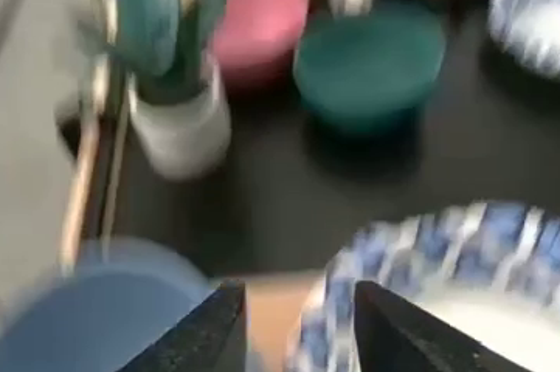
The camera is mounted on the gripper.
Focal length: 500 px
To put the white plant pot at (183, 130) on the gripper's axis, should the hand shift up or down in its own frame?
Down.
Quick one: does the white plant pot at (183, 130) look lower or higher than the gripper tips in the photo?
Higher.
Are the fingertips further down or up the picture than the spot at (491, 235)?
Down.
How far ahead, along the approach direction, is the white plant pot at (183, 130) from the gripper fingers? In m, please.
0.409 m.
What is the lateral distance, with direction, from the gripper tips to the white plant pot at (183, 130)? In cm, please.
Left by 8.4 cm.
